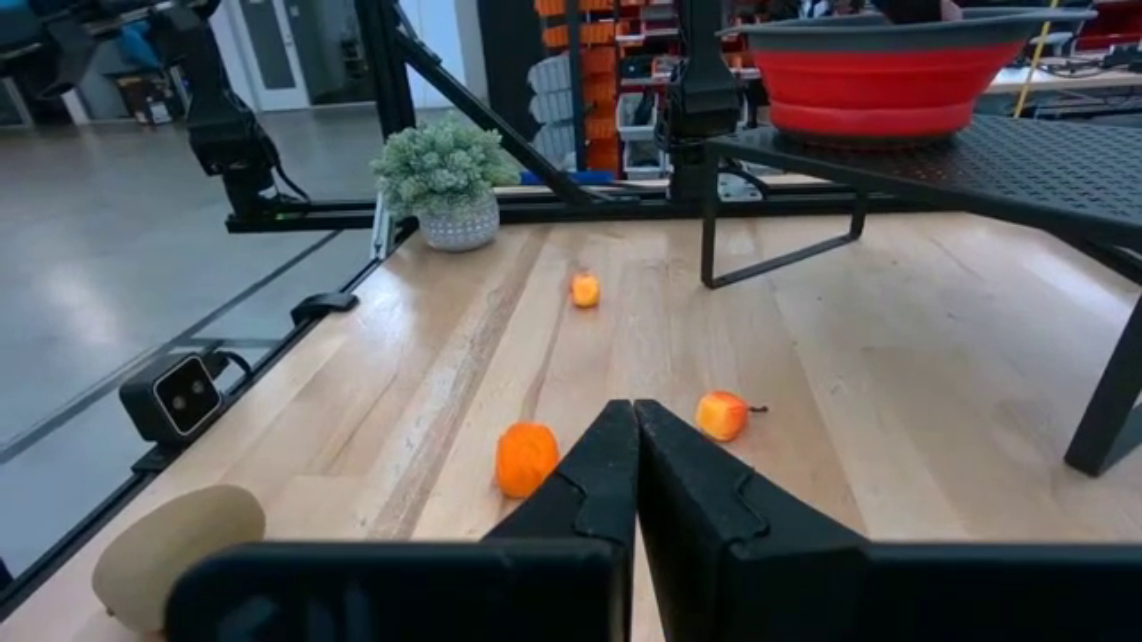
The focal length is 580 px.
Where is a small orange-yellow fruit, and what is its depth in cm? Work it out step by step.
Position in the image: (723, 411)
Edge pixels: (698, 404), (745, 426)
Size in the image = √((745 - 698)² + (426 - 404)²) = 52 px
Actual size ≈ 3.0 cm
Depth = focal length · actual size / size in the image = 580 · 3.0 / 52 = 33.5 cm
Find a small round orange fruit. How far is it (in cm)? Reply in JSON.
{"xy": [525, 448], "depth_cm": 31.9}
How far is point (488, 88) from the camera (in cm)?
316.5
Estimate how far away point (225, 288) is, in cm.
278.5
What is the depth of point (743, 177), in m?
0.741
